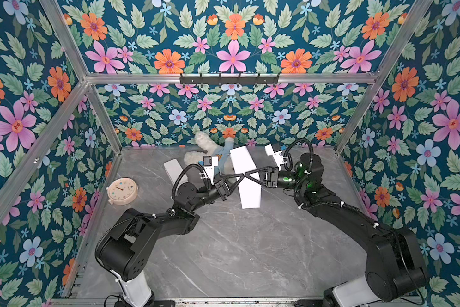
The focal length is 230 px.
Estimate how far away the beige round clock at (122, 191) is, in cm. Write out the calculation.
Actual size ≈ 14.3 cm
Opposite edges: (106, 191), (138, 191)
Size in pixels = 138 − 106 = 32 px
Depth = focal length × actual size ÷ size in pixels = 230 × 14.3 ÷ 32 = 102.8 cm
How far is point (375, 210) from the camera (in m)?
0.998
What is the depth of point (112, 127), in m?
1.154
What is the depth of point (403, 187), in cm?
85.9
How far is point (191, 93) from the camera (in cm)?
102.0
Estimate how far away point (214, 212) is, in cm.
99.1
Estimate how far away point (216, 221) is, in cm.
96.9
